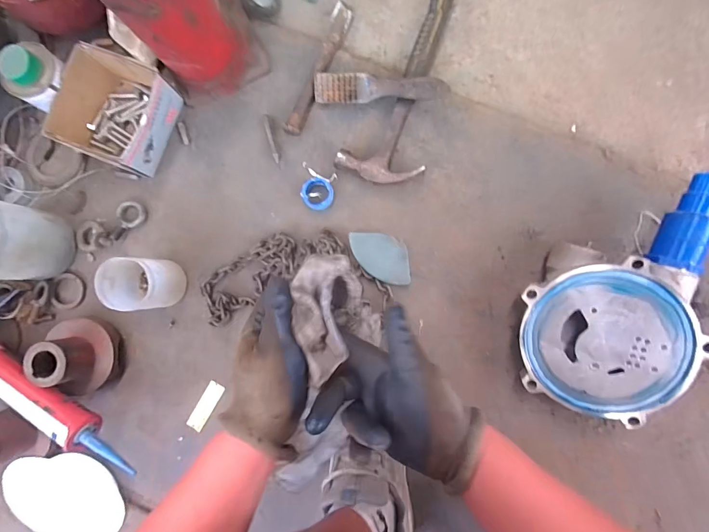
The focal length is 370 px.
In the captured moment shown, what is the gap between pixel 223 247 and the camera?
2.008 ft

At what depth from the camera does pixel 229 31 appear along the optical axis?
55.0cm

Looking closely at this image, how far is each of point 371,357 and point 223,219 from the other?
387 millimetres

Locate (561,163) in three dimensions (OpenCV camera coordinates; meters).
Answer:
(0.318, -0.157, 0.573)

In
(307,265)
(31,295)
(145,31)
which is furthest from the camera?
(31,295)

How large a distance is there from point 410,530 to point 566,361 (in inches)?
12.56

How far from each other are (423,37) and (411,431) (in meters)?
0.564

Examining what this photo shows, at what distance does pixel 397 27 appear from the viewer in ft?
2.011

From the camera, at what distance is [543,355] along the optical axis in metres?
0.504

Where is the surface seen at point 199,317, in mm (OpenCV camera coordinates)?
(-253, 84, 610)

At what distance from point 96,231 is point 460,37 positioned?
2.228 ft

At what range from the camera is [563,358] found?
49.8 cm

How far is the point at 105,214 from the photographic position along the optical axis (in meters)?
0.627

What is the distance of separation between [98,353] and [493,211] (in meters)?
0.655

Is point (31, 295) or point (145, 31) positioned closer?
point (145, 31)

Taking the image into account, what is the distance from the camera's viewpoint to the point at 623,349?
18.74 inches

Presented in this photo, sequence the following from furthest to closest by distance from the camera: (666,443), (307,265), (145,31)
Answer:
(666,443) > (145,31) > (307,265)

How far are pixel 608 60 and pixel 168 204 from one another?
74.7 cm

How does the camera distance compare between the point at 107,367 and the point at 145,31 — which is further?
the point at 107,367

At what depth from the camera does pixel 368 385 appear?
1.146 feet

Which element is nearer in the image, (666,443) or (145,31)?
(145,31)

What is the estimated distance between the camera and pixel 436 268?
0.577 m

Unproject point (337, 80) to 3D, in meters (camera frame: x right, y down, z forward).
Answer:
(-0.025, -0.283, 0.569)
